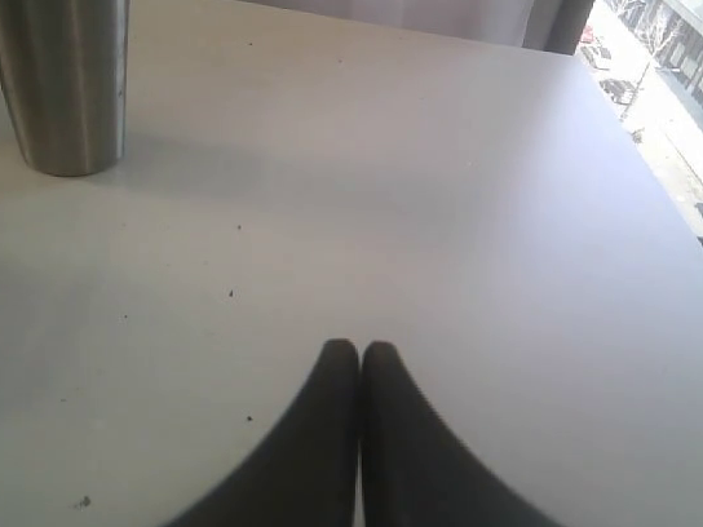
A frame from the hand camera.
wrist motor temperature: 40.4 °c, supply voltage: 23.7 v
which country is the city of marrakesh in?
morocco
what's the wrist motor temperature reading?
the wrist motor temperature is 40.4 °c.
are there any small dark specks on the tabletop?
yes, a few of them
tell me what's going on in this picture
a dark two-fingered gripper reaches in from the bottom over a pale, mostly empty table with some little dark marks on it. a shiny metal container is partly visible at the upper left. past the table's edge at the upper right there's a bright outdoor view with parked cars and a bare tree.
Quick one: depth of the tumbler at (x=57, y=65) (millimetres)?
331
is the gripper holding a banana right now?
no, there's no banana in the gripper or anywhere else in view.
